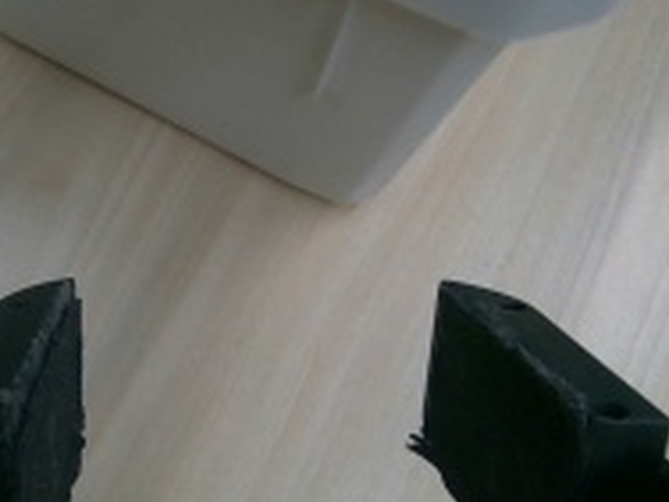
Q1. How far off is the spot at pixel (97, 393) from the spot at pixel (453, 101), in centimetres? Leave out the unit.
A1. 12.3

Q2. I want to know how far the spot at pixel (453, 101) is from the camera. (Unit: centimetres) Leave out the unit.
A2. 17.9

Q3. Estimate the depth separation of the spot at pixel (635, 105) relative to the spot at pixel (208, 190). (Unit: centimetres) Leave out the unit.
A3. 4.1

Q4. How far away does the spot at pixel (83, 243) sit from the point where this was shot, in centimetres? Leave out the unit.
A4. 22.5

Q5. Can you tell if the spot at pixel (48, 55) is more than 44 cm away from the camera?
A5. Nope.

